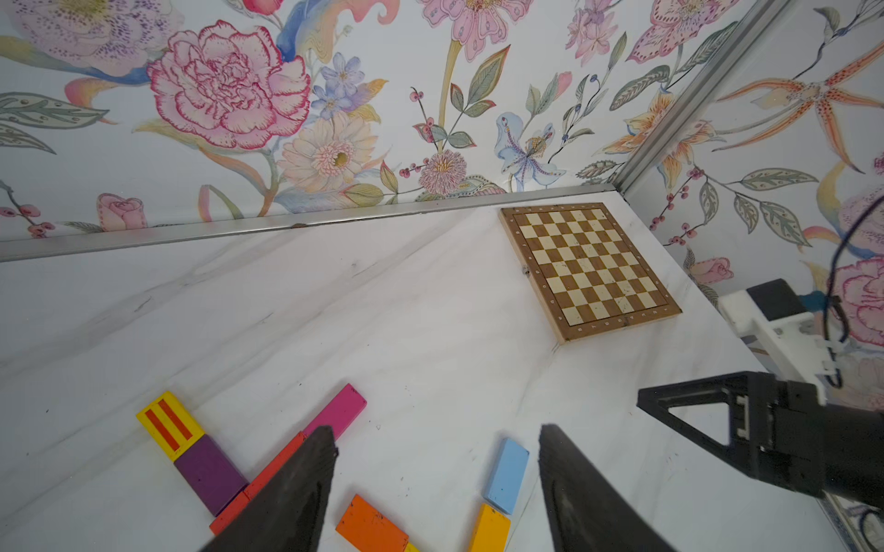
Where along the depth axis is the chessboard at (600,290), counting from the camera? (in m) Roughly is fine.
0.49
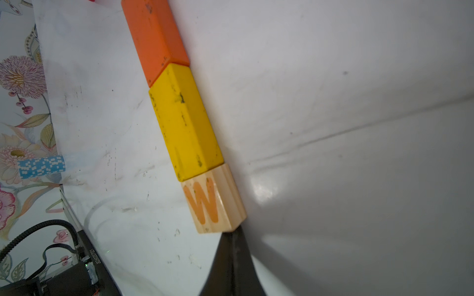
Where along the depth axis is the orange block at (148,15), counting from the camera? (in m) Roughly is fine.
0.09
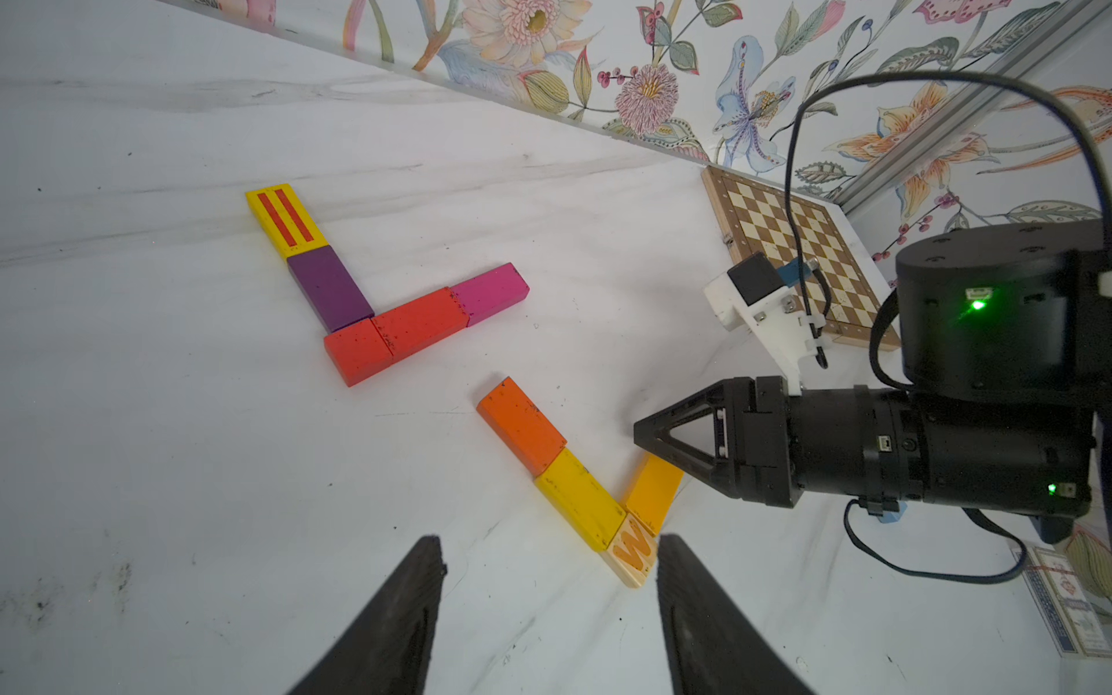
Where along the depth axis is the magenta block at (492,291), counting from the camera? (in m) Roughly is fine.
0.30
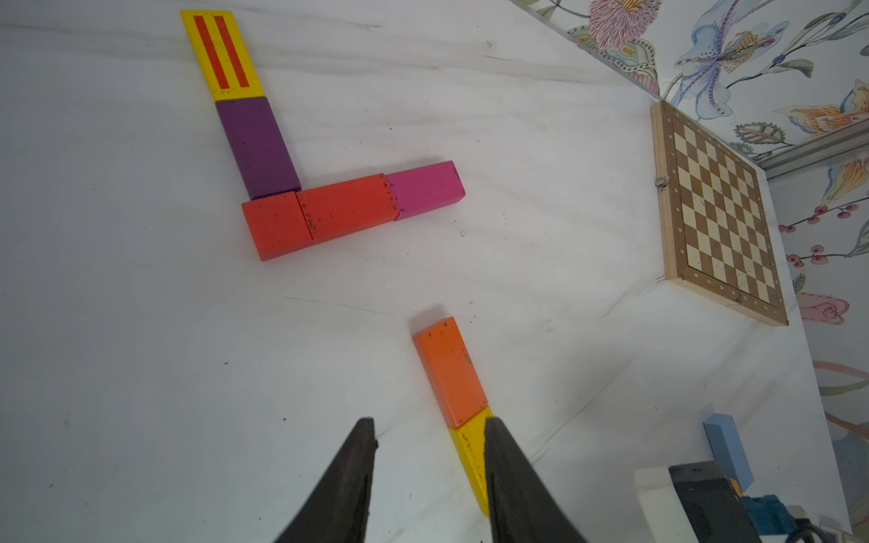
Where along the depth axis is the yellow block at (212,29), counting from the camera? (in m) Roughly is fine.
0.19
